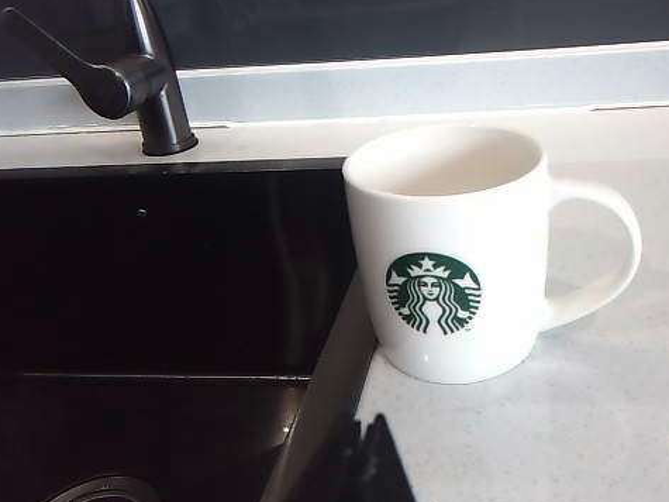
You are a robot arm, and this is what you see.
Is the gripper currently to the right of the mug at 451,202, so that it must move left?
no
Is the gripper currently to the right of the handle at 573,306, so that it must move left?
no
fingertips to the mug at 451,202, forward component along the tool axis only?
Still 0.131 m.
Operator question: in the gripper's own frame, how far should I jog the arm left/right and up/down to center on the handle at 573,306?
The gripper should go 0.074 m right and 0.119 m down.
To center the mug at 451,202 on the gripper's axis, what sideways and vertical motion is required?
The alignment correction needed for the mug at 451,202 in the end effector's frame is 0.015 m right and 0.041 m down.
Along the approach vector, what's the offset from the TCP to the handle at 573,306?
0.165 m from the fingertips.
